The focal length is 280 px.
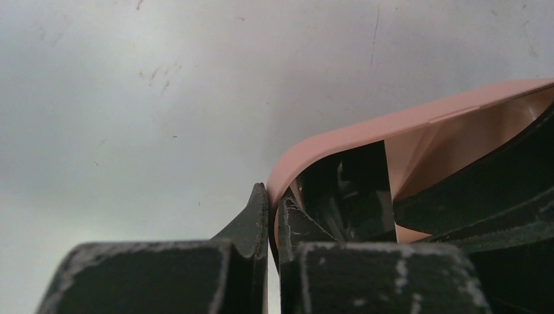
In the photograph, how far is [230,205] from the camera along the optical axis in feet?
0.720

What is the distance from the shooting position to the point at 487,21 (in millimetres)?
282

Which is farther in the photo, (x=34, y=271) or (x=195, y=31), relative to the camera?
(x=195, y=31)

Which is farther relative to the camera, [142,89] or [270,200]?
[142,89]

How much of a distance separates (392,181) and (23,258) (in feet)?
0.839

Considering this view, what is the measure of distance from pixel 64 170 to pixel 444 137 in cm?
26.4

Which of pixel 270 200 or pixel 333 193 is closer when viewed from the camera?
pixel 270 200

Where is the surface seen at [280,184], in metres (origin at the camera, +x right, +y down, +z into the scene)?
(0.001, 0.012, 0.128)

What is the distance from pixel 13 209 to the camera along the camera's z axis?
0.199m

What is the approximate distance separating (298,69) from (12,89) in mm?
223

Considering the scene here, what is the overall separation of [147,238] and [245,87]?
0.463 ft

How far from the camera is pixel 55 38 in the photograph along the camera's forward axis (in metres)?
0.222

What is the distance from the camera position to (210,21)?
0.242 m

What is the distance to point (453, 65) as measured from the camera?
26.8cm

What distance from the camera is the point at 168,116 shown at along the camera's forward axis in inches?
8.83

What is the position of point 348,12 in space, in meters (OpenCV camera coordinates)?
(0.066, -0.136, 0.262)

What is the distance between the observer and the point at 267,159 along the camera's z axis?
0.229m

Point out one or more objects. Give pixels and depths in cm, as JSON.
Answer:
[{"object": "pink tray", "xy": [405, 121], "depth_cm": 15.2}]
